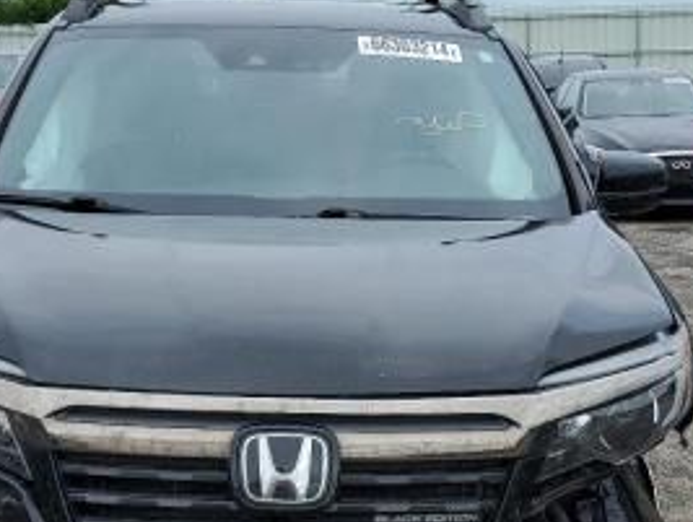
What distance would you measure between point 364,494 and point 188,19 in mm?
2222

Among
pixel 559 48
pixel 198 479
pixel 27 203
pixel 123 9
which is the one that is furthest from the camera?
pixel 559 48

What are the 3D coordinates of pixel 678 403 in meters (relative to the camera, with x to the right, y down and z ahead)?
(0.72, 0.31, 3.15)

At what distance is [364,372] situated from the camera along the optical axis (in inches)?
111

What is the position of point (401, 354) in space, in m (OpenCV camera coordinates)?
(0.11, 0.19, 2.86)

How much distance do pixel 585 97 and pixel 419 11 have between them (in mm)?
11014

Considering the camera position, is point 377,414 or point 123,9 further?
point 123,9

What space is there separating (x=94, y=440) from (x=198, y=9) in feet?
7.63

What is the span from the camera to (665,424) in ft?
10.1

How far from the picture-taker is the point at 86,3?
4791mm

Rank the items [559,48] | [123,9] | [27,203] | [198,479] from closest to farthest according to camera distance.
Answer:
1. [198,479]
2. [27,203]
3. [123,9]
4. [559,48]

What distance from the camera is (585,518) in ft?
10.0

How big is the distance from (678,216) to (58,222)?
39.7 ft

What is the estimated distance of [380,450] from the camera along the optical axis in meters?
2.76

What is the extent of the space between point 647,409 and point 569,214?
38.7 inches

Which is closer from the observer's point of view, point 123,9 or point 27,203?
point 27,203

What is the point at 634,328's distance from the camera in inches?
124

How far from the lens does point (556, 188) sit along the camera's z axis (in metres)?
4.05

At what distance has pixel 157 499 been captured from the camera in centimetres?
276

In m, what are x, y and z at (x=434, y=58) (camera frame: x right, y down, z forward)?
(0.27, -0.62, 4.49)

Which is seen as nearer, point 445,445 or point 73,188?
point 445,445

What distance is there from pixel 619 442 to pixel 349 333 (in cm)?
60

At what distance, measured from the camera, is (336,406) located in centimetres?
275
